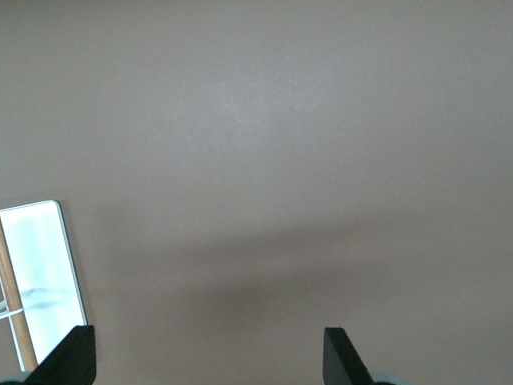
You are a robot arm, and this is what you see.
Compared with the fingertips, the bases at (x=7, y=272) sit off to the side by 252mm left.
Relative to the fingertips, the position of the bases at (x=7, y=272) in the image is higher.
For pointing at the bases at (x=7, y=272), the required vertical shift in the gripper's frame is down.
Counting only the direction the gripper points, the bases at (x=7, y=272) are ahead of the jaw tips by 272mm.
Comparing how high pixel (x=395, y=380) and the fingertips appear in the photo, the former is lower.
